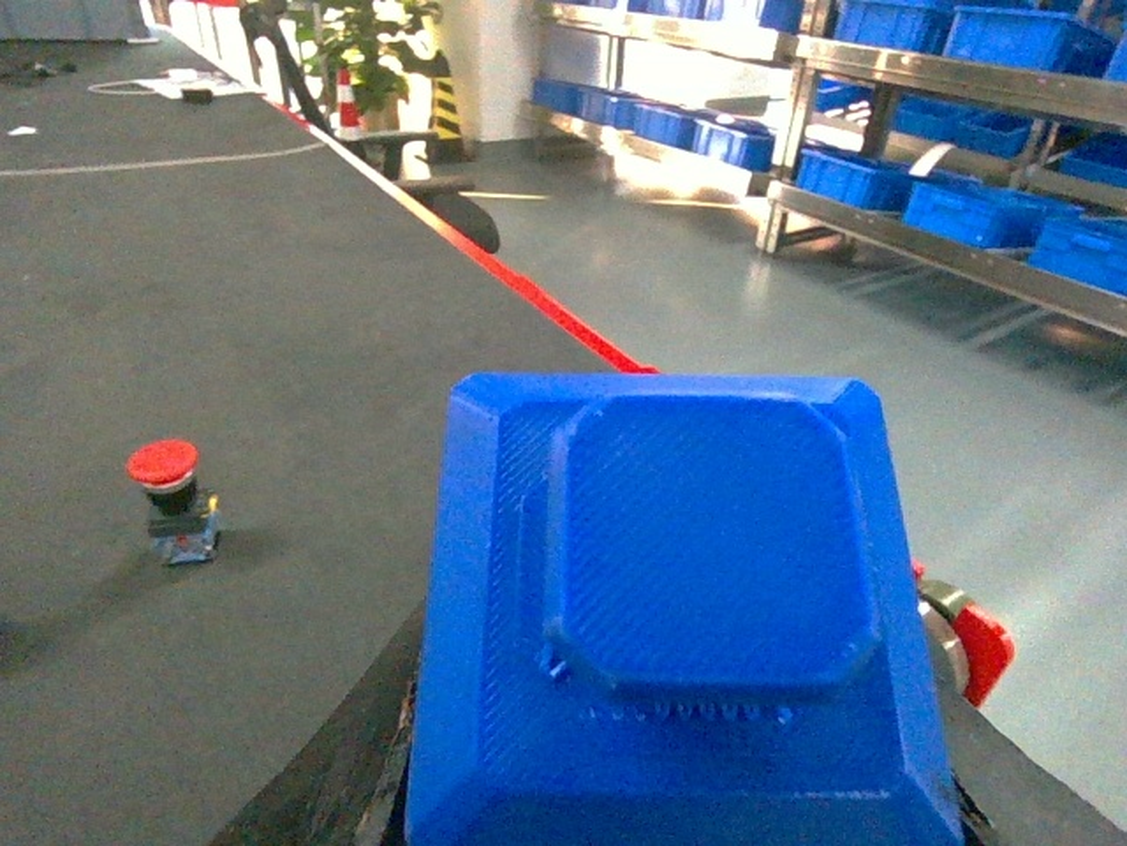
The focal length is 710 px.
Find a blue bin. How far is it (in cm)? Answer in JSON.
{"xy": [1053, 43], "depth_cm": 213.1}
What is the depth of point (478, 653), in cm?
6.2
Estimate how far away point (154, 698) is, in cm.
38.2
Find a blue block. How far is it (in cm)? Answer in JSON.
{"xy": [675, 647], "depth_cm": 5.9}
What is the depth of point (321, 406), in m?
0.639
